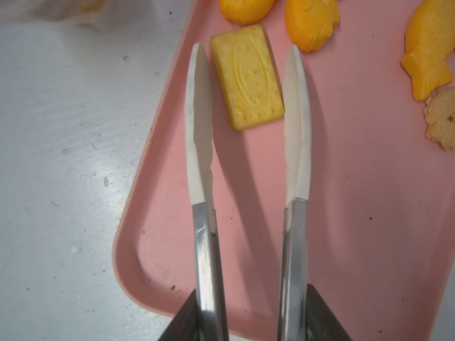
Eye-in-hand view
To place the rectangular cookie at the pink tray near (357, 215), the robot would have to move it horizontally to the right in the image.
The vertical direction in the picture that takes the rectangular cookie to the pink tray near (357, 215) is down.
